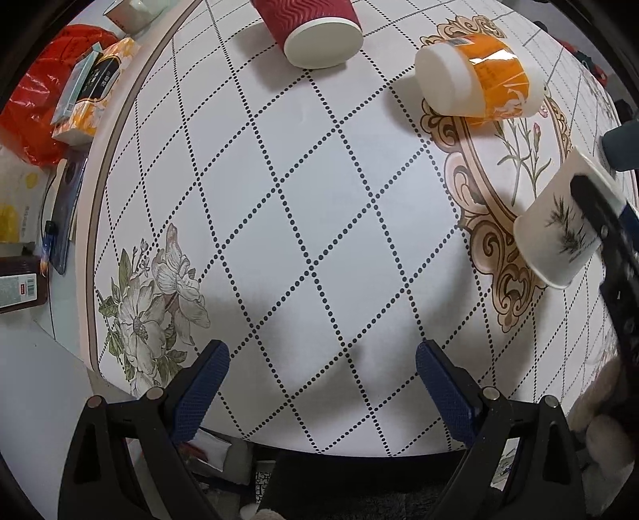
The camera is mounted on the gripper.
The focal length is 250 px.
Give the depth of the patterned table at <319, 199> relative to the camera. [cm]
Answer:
16.2 centimeters
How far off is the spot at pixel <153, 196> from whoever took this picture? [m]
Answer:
0.168 meters
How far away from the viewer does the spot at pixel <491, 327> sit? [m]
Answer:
0.162 meters
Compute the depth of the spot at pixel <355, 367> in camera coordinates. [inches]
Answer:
6.6 inches
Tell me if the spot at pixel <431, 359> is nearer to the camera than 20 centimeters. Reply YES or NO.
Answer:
YES
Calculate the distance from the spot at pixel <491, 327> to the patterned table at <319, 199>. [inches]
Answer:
6.7 inches
